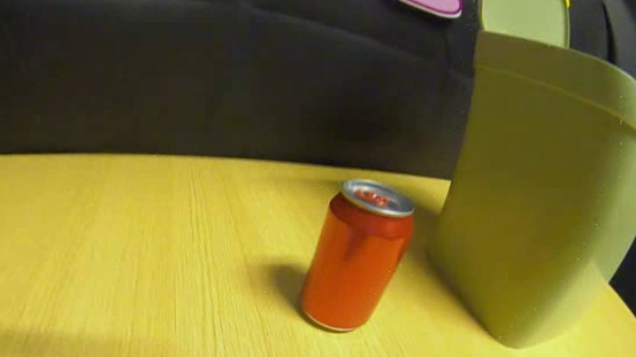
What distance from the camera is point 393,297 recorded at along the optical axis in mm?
333

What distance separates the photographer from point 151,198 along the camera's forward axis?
0.392 meters

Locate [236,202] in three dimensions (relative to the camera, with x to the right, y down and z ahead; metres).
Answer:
(-0.098, 0.033, 0.433)

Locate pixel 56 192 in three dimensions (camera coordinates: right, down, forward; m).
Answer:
(-0.299, 0.008, 0.350)

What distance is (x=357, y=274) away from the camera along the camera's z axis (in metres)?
0.249

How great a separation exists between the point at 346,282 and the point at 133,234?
207mm

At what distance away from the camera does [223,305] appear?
0.840 ft

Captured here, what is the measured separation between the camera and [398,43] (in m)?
0.512

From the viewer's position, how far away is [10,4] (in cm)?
29.2

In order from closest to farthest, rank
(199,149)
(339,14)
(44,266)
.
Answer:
1. (44,266)
2. (339,14)
3. (199,149)

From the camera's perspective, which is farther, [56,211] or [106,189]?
[106,189]

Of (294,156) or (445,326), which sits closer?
(445,326)

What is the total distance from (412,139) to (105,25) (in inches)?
19.20

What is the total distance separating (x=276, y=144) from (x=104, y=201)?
10.99 inches

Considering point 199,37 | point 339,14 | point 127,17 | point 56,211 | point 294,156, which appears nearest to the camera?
point 56,211

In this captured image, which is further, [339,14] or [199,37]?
[339,14]

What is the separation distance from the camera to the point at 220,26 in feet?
1.392

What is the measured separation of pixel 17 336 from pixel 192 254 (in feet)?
0.576

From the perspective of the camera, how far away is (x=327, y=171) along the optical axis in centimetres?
61.9

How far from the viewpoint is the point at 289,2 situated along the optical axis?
435 millimetres

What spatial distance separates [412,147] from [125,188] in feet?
1.503

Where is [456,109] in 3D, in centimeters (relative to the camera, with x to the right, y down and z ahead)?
(24.9, -13.9, 60.2)

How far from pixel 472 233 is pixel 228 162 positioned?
1.220ft
